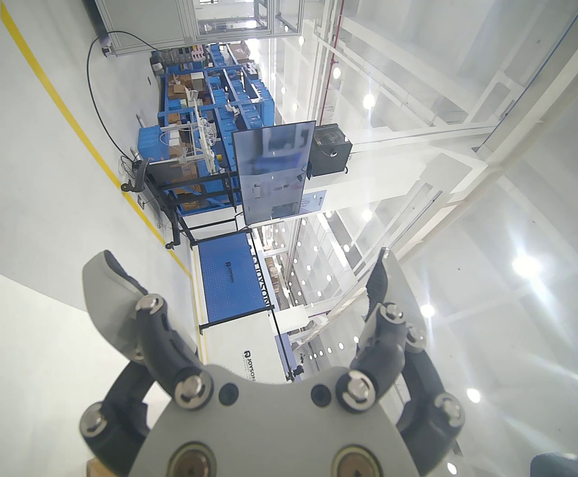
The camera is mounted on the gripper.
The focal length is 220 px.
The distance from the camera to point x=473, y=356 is 3.74 m.
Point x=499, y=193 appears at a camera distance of 3.58 m.
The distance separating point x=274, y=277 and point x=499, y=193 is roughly 5.57 m.
